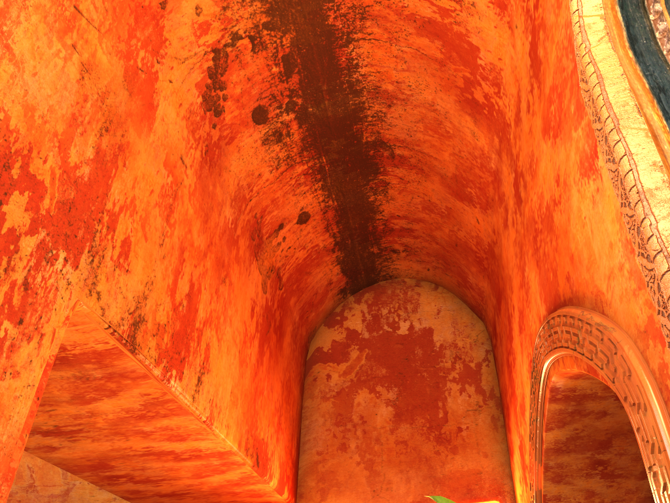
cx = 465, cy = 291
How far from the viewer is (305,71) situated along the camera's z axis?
163 inches

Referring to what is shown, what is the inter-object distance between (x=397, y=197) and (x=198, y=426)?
2.90 m

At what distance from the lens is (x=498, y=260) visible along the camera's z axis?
16.4 feet

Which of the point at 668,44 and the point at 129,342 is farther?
the point at 129,342

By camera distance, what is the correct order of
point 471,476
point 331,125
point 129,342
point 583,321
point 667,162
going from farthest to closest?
point 471,476 > point 331,125 > point 129,342 > point 583,321 > point 667,162

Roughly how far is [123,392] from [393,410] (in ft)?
10.2

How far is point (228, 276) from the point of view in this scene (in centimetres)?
391

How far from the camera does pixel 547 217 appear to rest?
118 inches

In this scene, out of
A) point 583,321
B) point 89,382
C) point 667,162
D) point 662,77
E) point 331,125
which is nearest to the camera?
point 667,162

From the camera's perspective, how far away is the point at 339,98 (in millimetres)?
4462

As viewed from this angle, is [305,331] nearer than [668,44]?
No

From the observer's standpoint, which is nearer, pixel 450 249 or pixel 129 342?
pixel 129 342

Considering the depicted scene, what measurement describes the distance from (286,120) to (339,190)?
99 cm

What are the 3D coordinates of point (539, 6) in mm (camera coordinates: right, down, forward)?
(326, -1421, 2785)

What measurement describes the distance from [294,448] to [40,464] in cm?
250

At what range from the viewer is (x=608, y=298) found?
211 centimetres

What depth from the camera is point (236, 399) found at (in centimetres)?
387

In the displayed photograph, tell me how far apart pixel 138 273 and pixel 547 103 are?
215 cm

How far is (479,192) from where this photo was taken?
4788mm

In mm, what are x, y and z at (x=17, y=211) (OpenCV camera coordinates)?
(-1554, -273, 1913)

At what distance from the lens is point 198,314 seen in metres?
3.35

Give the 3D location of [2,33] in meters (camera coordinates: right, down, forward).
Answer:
(-1.61, -0.88, 1.90)

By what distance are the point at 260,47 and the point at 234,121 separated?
53 centimetres
